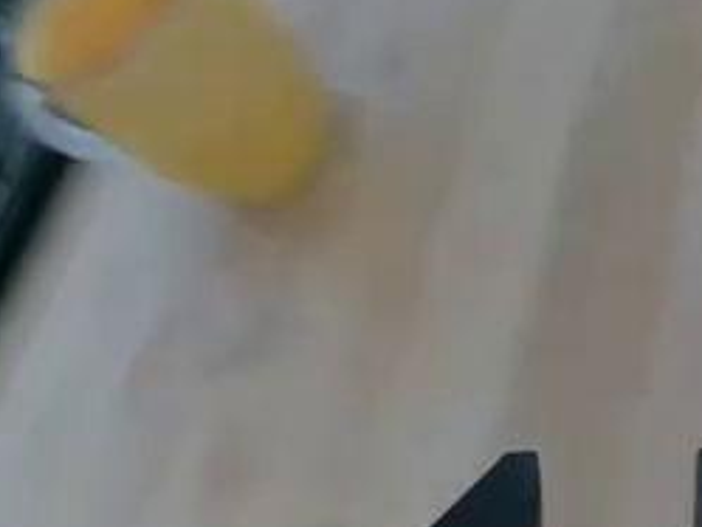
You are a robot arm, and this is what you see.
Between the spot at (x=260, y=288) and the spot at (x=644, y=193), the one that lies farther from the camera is the spot at (x=260, y=288).
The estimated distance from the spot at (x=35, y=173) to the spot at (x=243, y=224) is 157 mm.
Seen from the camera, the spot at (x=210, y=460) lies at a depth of 360 mm.
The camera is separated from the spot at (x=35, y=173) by 525 mm.
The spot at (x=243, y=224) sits 424 mm from the camera.
